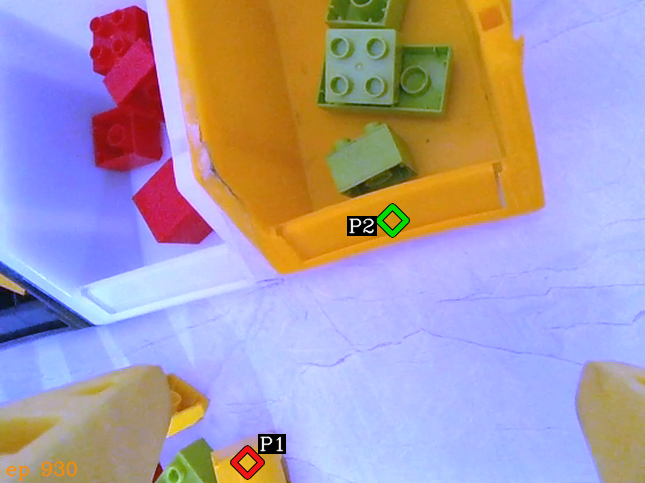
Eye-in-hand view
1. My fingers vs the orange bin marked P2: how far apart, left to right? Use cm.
0.9 centimetres to the right
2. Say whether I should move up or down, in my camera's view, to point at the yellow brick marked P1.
down
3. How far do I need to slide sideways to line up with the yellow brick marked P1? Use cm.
5.7 centimetres to the left
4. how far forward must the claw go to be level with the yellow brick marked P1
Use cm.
7.2 centimetres
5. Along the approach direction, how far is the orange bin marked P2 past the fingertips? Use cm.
9.7 centimetres
